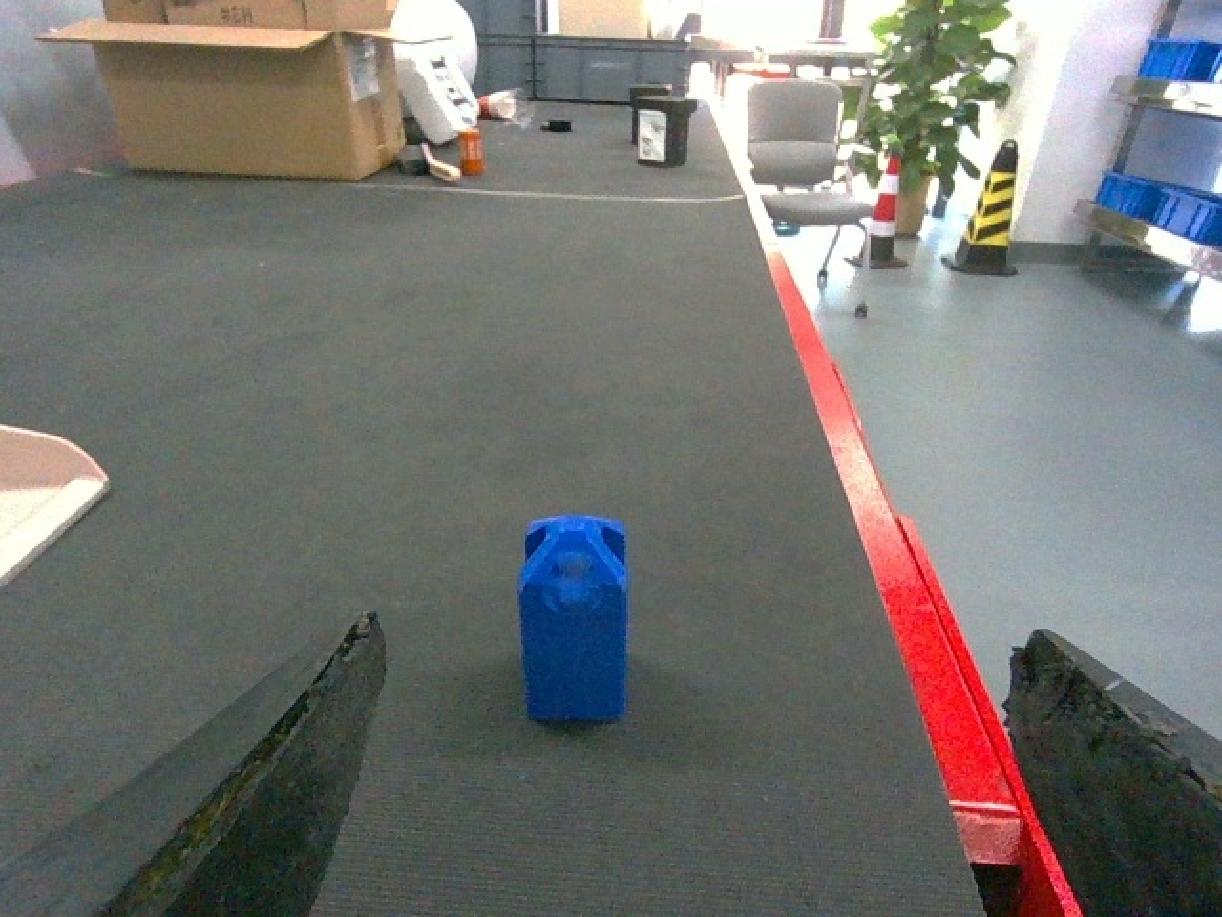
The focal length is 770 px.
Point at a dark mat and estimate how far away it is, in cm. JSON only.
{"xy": [382, 381], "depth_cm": 68.3}
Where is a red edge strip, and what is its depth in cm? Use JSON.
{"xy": [860, 514], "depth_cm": 51.2}
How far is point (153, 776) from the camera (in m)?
0.075
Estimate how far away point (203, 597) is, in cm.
42.5
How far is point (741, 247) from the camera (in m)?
1.090
